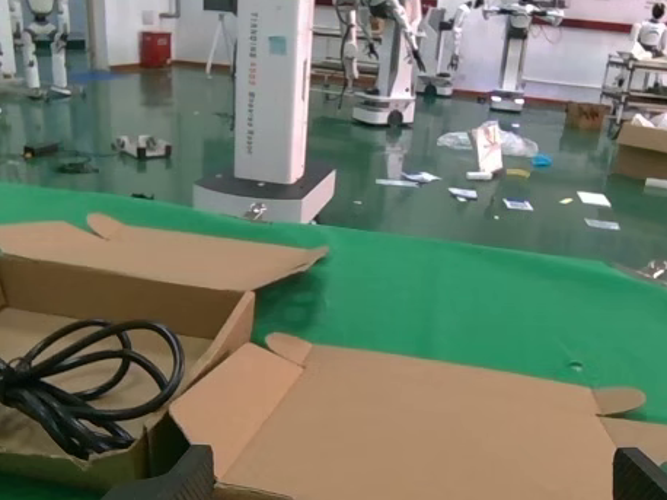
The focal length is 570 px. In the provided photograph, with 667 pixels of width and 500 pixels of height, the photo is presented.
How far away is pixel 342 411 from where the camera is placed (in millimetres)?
394

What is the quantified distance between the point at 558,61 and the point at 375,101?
2232 millimetres

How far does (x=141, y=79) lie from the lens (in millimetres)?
6903

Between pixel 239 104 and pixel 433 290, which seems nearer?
pixel 433 290

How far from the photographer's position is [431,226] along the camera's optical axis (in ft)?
10.202

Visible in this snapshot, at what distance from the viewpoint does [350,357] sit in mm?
488

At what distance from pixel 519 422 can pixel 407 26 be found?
5.483 metres

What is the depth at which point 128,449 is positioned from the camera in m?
0.324

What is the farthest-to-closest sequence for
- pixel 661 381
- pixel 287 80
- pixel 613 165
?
pixel 613 165, pixel 287 80, pixel 661 381

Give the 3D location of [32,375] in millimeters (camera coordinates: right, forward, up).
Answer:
(-190, 376, -79)

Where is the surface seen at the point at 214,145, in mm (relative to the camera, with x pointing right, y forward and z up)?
(-922, 4493, 822)

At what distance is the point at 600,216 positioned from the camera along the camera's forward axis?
3432 mm

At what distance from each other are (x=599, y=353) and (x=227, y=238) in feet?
1.487

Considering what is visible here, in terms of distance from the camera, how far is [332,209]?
10.732 ft

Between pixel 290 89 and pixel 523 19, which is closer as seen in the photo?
pixel 290 89

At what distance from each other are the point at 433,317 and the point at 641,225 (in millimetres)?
3287

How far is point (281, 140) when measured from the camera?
8.533 feet

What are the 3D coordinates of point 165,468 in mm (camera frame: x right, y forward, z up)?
(-102, 360, -133)

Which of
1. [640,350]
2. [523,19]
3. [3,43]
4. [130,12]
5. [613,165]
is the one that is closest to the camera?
[640,350]

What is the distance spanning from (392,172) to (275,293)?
3.504 metres

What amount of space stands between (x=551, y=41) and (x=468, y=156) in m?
2.463

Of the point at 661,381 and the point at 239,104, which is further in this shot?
the point at 239,104

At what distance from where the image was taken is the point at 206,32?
6.924 metres
